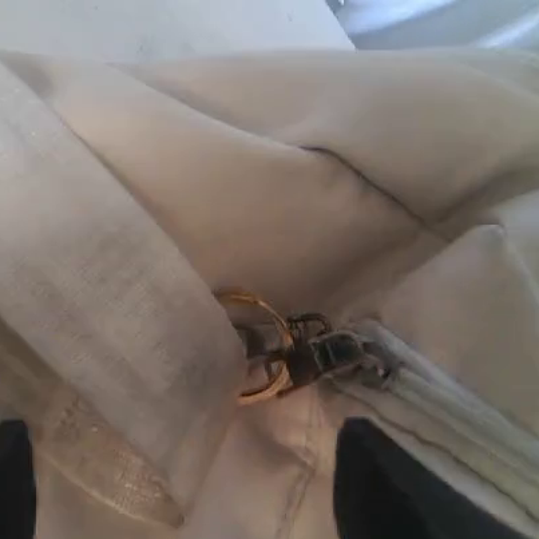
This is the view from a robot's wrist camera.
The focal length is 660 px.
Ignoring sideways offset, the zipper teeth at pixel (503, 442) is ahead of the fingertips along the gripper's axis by 22 mm.
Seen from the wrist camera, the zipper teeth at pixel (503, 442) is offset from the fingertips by 69 mm to the right.
